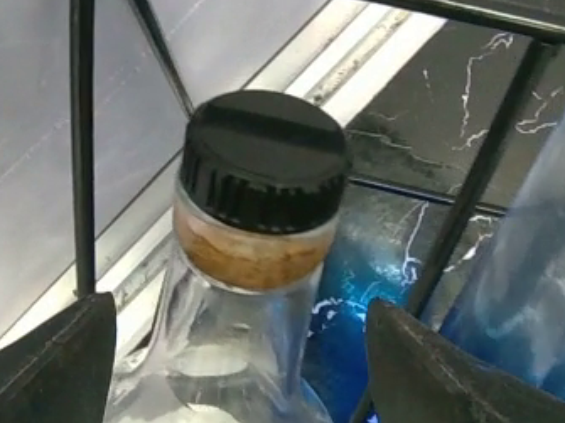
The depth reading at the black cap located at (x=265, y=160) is 10 centimetres.
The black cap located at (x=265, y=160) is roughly 3 centimetres across.
